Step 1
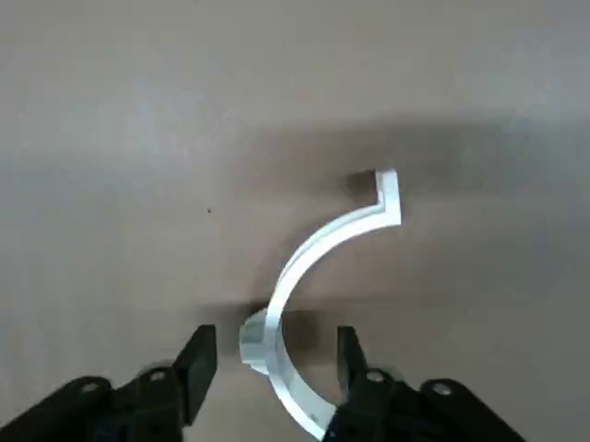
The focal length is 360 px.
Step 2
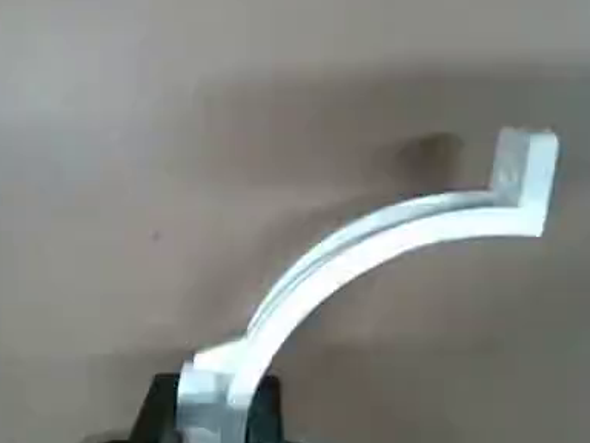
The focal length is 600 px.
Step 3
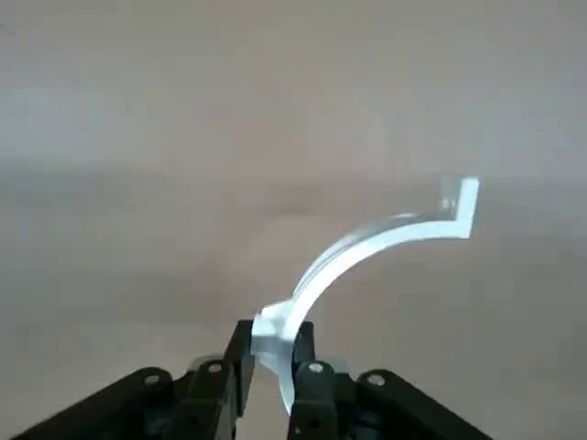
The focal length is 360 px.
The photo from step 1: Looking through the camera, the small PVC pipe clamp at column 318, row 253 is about 13.6 cm away.
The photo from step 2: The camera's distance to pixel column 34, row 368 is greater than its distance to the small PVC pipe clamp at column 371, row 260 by 4.2 cm.
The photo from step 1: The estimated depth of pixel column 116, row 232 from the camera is 16.8 cm.
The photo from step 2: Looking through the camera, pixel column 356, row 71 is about 16.2 cm away.
